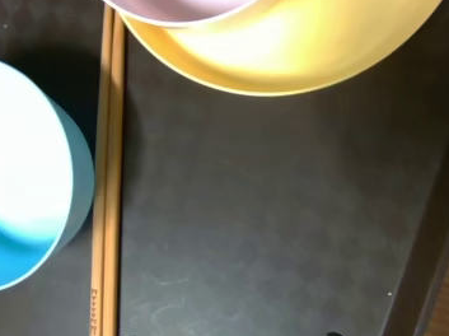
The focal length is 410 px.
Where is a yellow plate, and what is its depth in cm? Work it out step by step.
Location: (295, 47)
Endpoints: (163, 61), (422, 24)
Size in pixels = √((422 − 163)² + (61 − 24)²) = 262 px
Real size ≈ 12.8 cm
Depth = focal length × real size / size in pixels = 410 × 12.8 / 262 = 20.0 cm
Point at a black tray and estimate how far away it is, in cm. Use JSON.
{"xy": [298, 194], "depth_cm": 22.6}
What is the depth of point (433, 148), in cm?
21.3
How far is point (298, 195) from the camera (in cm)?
22.6
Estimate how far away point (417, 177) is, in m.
0.215
